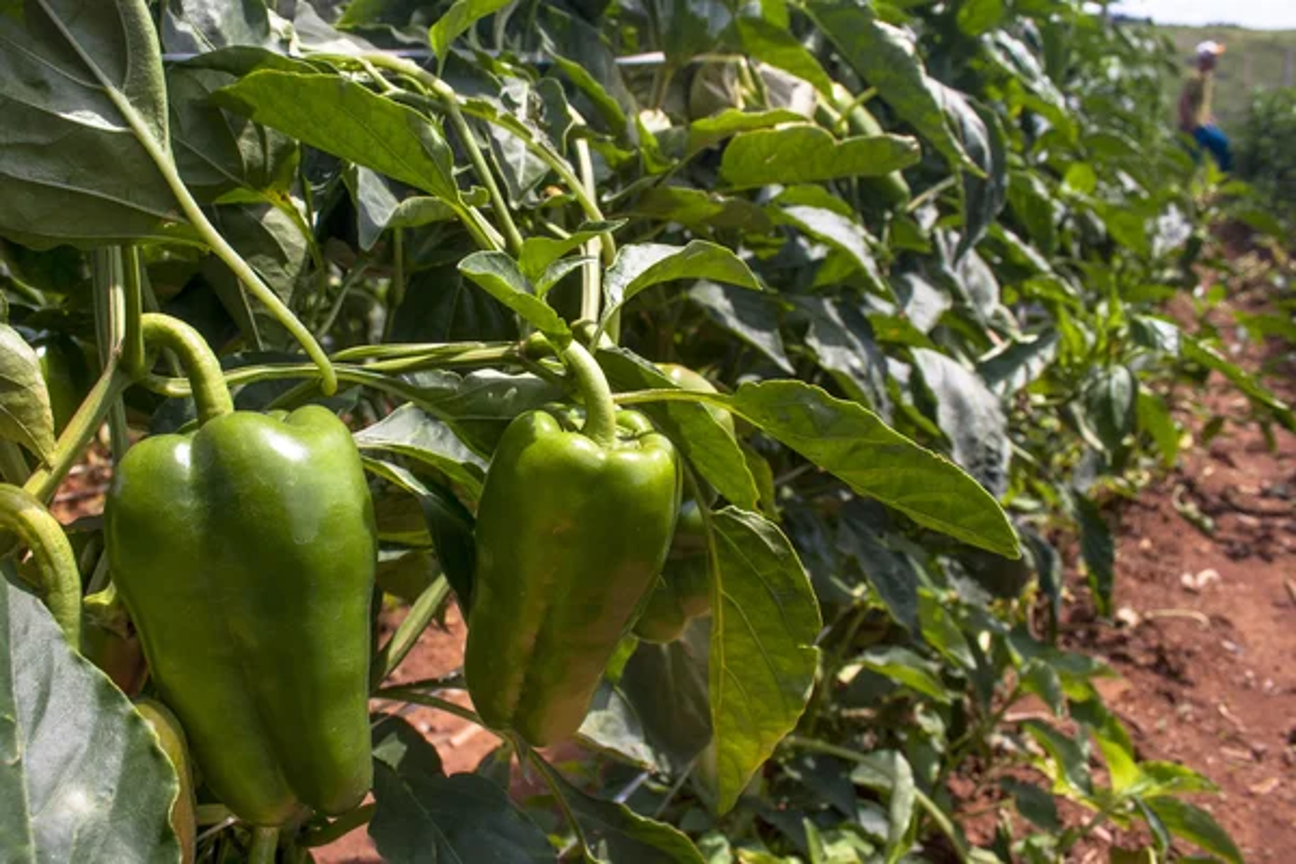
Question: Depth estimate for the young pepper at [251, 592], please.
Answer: Approx. 53.3 centimeters

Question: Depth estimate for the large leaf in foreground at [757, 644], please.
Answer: Approx. 67.0 centimeters

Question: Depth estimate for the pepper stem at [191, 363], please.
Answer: Approx. 54.6 centimeters

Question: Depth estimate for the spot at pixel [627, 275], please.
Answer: Approx. 64.2 centimeters

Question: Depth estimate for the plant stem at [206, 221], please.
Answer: Approx. 58.1 centimeters

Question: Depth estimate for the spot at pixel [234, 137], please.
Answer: Approx. 63.8 centimeters

